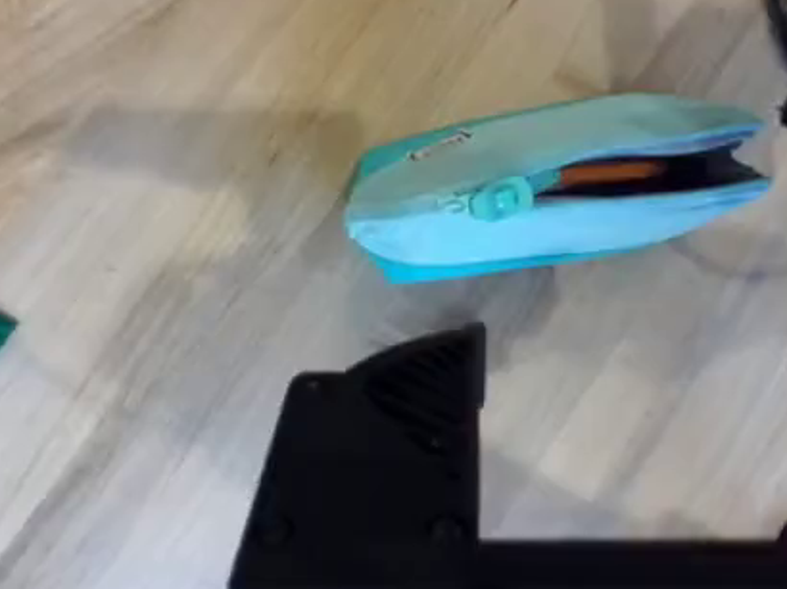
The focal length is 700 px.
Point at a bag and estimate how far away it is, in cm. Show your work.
Location: (582, 179)
Opposite edges: (347, 217), (730, 156)
Span in pixels = sqrt((730 - 347)**2 + (217 - 156)**2) = 388 px
Physical span ~ 22.2 cm
Distance from the camera = focal length * physical span / span in pixels = 700 * 22.2 / 388 = 40.1 cm
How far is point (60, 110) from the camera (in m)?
0.35
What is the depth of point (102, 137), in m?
0.35
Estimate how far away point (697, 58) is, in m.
0.46
